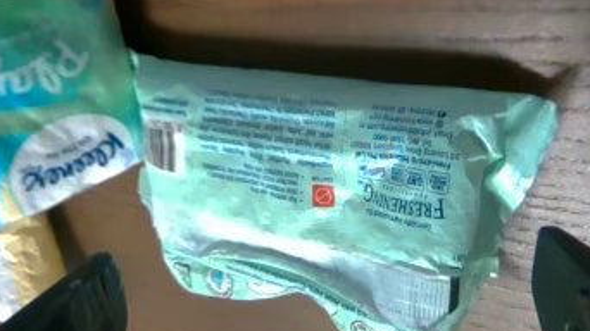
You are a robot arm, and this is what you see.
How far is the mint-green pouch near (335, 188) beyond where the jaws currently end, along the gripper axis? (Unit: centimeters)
About 3.4 centimeters
